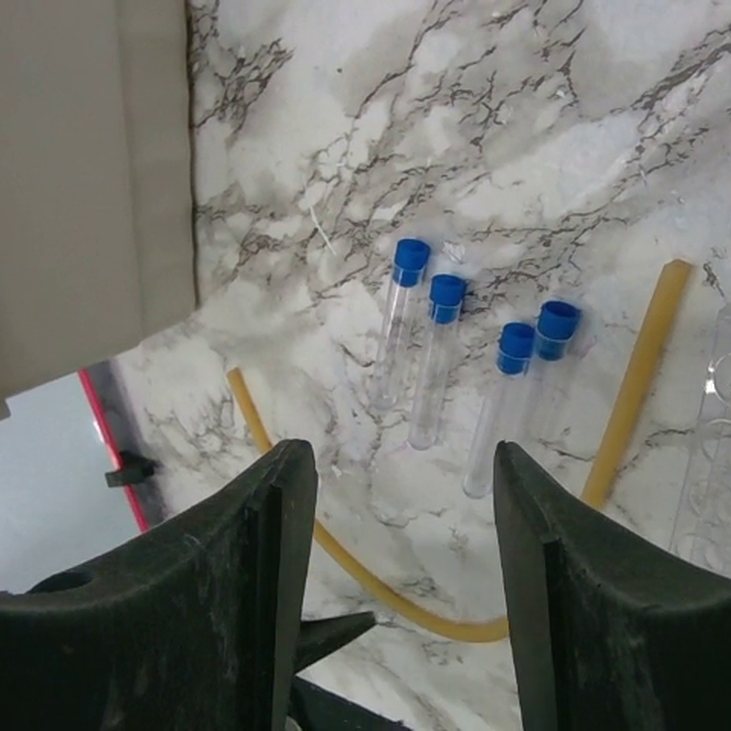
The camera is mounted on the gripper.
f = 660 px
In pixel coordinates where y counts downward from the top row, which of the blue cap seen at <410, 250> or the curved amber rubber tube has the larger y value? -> the curved amber rubber tube
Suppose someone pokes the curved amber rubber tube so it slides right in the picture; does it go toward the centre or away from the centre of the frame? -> away from the centre
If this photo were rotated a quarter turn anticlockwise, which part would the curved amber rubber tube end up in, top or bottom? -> top
